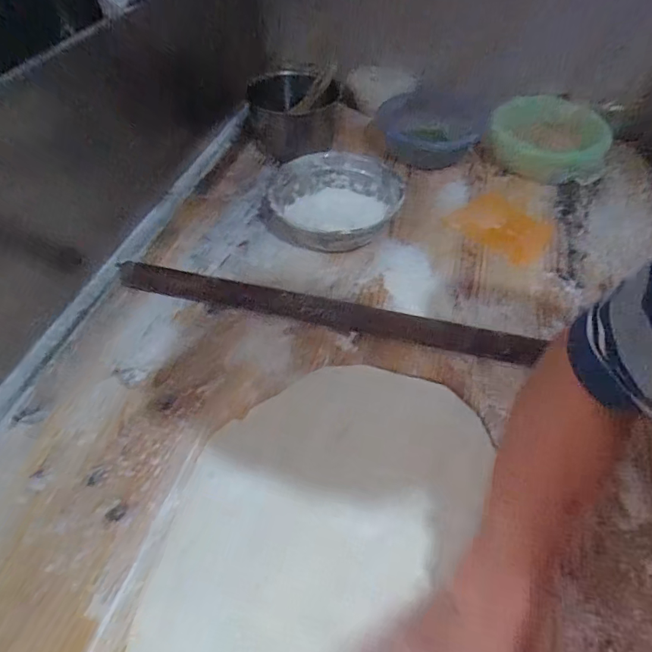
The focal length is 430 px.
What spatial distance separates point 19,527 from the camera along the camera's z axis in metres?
0.397

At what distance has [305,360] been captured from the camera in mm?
521

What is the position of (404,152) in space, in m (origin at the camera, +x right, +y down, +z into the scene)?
(0.138, -0.304, 0.749)

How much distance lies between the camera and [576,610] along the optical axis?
0.363 m

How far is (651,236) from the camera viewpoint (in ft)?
2.170

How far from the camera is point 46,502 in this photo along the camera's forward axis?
1.350 ft

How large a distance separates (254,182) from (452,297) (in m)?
0.397

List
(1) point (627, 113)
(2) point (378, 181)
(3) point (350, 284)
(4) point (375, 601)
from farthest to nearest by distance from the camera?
(1) point (627, 113) > (2) point (378, 181) > (3) point (350, 284) > (4) point (375, 601)

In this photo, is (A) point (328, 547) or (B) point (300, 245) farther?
(B) point (300, 245)

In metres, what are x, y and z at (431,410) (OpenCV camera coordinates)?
(0.118, 0.094, 0.477)

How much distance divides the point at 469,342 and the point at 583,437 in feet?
0.605

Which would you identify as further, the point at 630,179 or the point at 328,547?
the point at 630,179

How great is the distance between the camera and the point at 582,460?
1.132 ft

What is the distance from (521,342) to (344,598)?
1.088ft

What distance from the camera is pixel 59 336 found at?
0.543m

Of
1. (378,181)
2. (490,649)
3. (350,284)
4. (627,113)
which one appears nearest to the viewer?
(490,649)

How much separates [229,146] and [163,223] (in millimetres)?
223

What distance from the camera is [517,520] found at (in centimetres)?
35.3

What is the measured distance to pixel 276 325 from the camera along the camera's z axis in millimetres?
545

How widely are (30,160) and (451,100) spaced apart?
78.1 centimetres

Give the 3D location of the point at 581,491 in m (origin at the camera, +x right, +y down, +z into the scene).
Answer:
(0.205, 0.132, 0.343)

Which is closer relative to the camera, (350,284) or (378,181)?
(350,284)

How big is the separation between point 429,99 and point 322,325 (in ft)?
2.063
